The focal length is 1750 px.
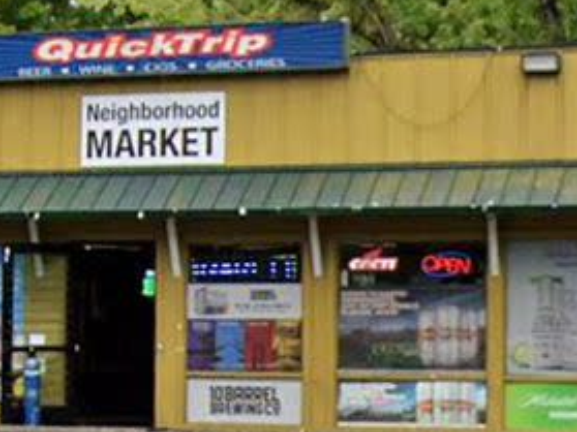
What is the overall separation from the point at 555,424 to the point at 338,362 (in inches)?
117

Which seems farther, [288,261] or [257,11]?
[257,11]

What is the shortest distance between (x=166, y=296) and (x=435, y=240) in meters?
3.77

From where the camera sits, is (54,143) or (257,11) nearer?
(54,143)

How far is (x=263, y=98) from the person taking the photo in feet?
77.9

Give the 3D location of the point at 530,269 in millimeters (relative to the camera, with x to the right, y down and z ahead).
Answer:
(3160, 704, 22967)

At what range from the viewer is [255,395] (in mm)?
23661

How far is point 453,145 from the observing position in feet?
75.8

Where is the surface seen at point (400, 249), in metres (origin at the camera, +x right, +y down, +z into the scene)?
(1.49, 0.44, 23.36)

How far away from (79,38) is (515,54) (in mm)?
6059

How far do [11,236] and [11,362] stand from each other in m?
1.79

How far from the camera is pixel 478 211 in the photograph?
2209 cm

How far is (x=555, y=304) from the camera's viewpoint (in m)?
22.8

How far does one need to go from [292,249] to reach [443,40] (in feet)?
43.1

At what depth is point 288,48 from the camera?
23.6m

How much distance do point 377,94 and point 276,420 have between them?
4603 mm

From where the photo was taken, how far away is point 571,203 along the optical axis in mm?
21573

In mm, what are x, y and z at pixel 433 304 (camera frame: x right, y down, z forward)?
(1916, 1179, 23220)

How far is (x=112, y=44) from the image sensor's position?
2424 cm

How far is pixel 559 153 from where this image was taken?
74.6ft

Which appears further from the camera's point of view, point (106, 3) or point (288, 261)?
point (106, 3)
